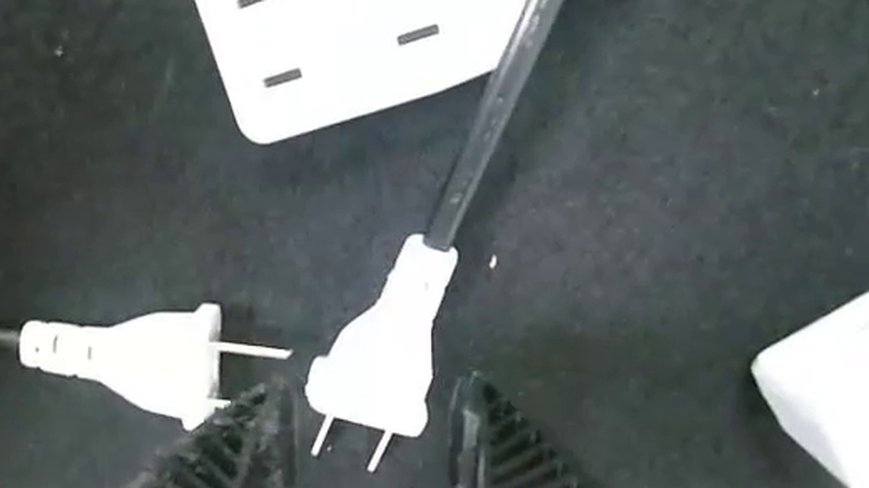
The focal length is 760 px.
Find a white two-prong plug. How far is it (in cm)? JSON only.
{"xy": [373, 378], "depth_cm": 14.2}
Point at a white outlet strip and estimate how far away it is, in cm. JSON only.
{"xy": [340, 19], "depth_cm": 11.4}
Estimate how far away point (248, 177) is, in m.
0.14
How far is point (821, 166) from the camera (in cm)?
14.1
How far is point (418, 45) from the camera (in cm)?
11.5
